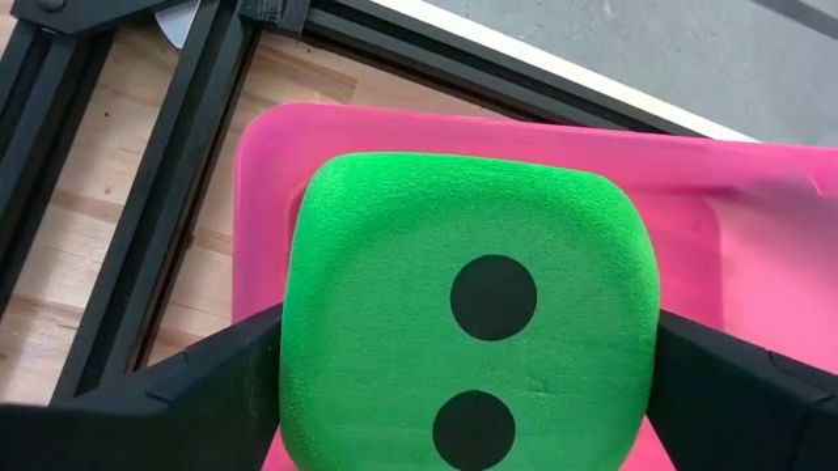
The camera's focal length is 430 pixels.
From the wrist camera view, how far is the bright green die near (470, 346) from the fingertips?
Around 2.5 centimetres, I'd say.

